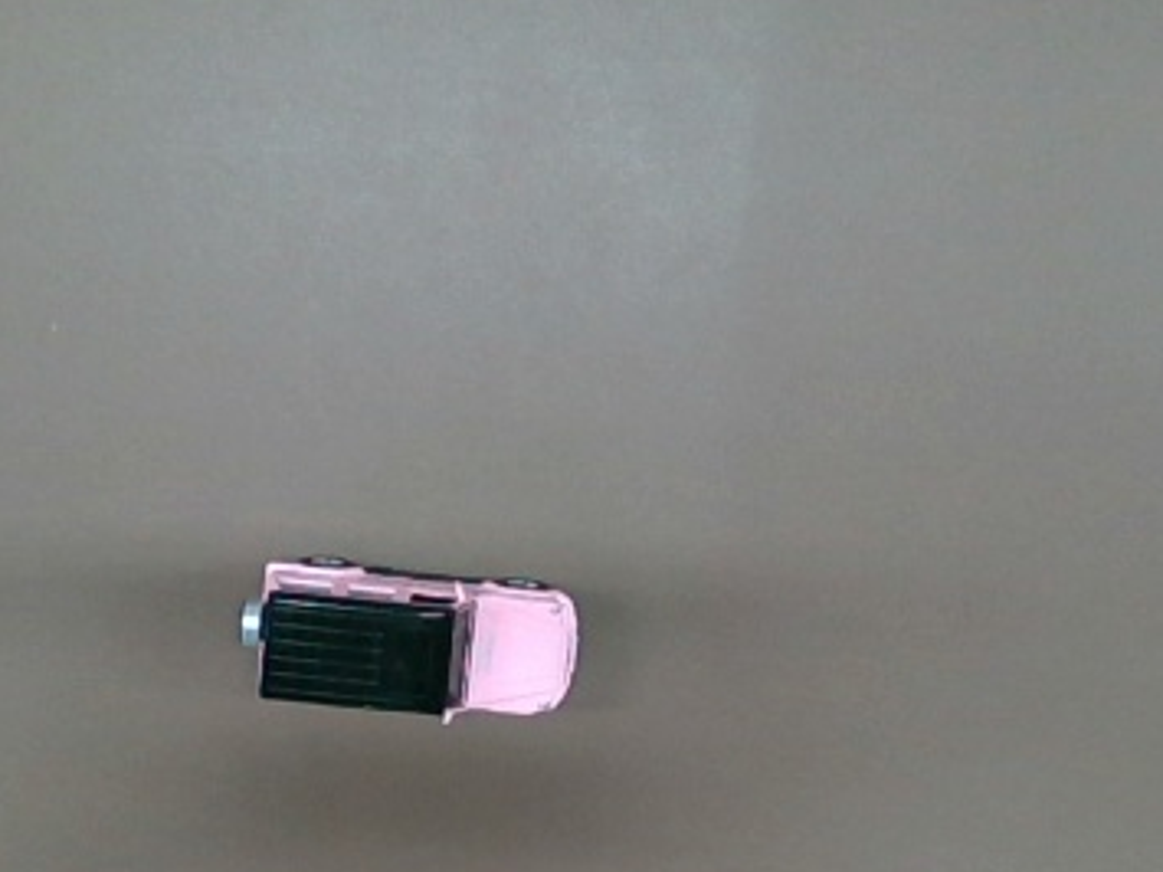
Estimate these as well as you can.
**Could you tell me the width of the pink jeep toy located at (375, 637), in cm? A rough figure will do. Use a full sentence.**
For the pink jeep toy located at (375, 637), the width is 5 centimeters.

